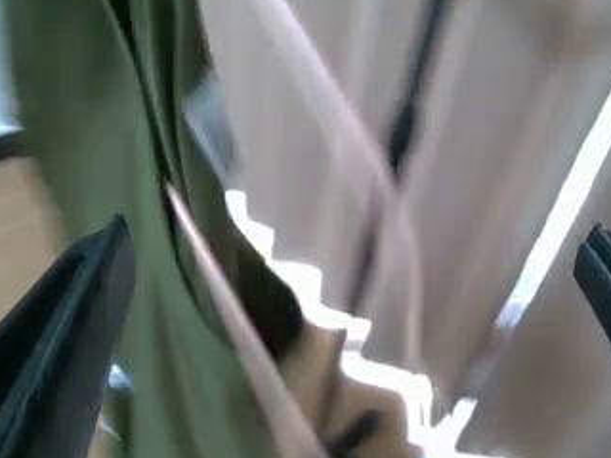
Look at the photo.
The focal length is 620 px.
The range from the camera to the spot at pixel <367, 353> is 1307 millimetres.
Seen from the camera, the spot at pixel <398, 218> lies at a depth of 1025 millimetres.
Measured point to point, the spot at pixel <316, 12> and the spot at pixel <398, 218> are 343 millimetres apart.
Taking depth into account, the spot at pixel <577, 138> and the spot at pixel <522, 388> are 472 millimetres apart.
